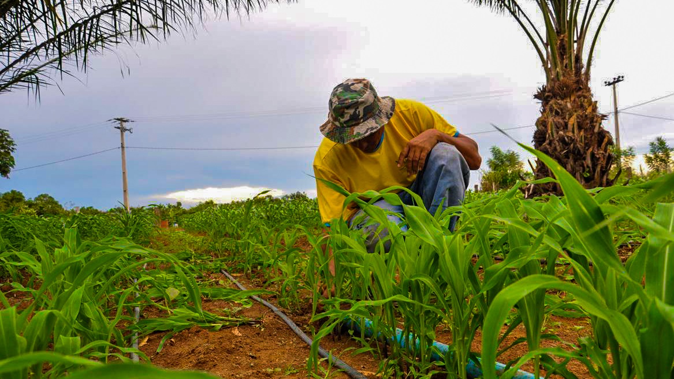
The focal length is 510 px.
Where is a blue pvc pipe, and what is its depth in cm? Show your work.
Position in the image: (439, 346)
Endpoints: (346, 321), (535, 378)
Apparent span = √((535 - 346)² + (378 - 321)²) = 197 px
Actual span ≈ 55.4 cm
Depth = focal length · actual span / apparent span = 510 · 55.4 / 197 = 143.4 cm
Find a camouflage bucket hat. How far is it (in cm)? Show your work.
Position in the image: (356, 111)
Endpoints: (322, 133), (391, 97)
Apparent span = √((391 - 322)² + (133 - 97)²) = 78 px
Actual span ≈ 33.3 cm
Depth = focal length · actual span / apparent span = 510 · 33.3 / 78 = 217.7 cm
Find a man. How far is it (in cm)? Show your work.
Position in the image: (388, 154)
Endpoints: (321, 144), (477, 168)
Apparent span = √((477 - 321)² + (168 - 144)²) = 158 px
Actual span ≈ 73.1 cm
Depth = focal length · actual span / apparent span = 510 · 73.1 / 158 = 236.0 cm
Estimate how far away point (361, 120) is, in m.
2.189
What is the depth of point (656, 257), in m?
0.930
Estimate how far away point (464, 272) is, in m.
1.203
